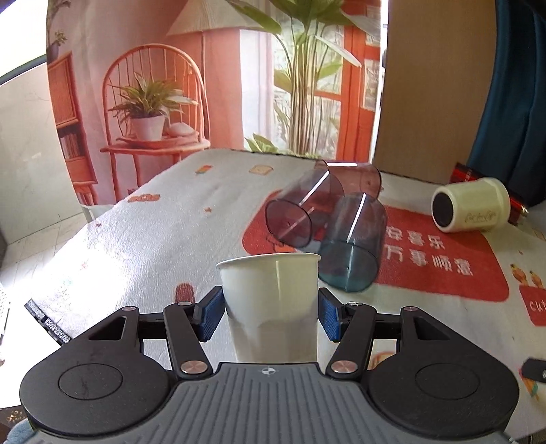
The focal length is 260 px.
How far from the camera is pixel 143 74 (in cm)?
60.4

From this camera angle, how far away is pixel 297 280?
0.122 m

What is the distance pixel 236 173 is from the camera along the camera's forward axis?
46.1 cm

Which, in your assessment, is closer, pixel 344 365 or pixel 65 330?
pixel 344 365

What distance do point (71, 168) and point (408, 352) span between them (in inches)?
47.73

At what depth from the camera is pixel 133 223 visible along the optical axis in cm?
32.9

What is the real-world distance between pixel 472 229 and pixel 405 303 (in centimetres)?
19.9

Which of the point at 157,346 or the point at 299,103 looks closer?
the point at 157,346

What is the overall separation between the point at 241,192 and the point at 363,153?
0.454 metres

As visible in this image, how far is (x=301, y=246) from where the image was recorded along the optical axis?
28.6cm

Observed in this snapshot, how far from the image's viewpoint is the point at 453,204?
0.284 metres

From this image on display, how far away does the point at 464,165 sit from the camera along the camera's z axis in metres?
0.414

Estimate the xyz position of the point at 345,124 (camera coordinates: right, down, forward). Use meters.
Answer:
(0.208, -0.293, 0.637)

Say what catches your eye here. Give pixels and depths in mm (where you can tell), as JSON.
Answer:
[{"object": "white paper cup", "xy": [271, 301], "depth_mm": 119}, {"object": "purple clear cup", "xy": [300, 212]}, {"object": "potted plant", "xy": [146, 109], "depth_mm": 676}, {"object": "blue clear cup", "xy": [355, 242]}]

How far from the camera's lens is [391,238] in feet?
1.014

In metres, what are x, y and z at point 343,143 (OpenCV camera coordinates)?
(0.208, -0.247, 0.671)

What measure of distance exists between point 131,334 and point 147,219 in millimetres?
301
